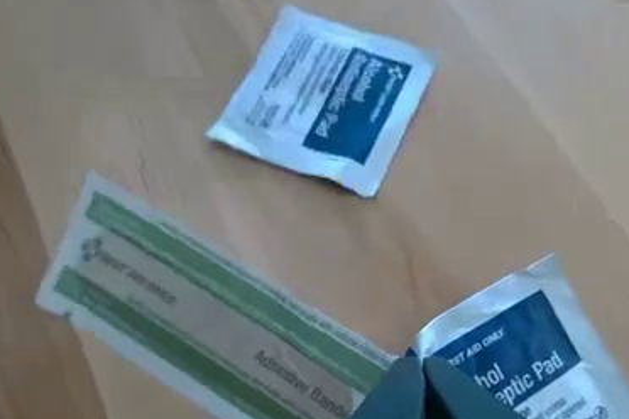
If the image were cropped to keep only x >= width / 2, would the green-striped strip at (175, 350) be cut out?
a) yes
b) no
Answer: a
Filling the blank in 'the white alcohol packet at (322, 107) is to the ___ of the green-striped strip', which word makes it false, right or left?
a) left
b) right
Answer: a
